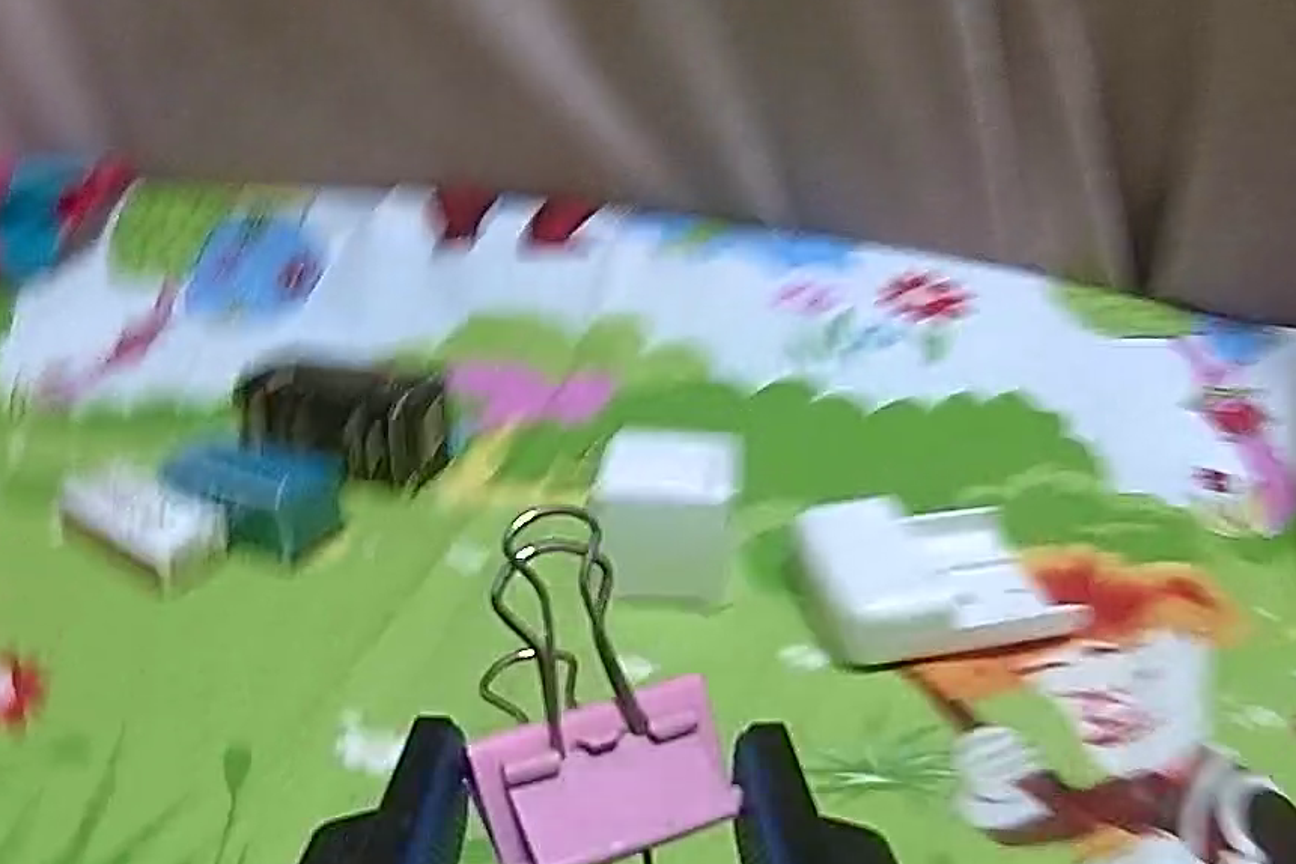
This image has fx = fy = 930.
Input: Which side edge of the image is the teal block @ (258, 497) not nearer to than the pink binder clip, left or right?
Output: right
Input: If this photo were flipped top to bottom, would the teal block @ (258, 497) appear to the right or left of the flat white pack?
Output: left
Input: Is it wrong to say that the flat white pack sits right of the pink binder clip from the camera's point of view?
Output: no
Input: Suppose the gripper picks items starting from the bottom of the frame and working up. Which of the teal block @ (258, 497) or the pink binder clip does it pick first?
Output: the pink binder clip
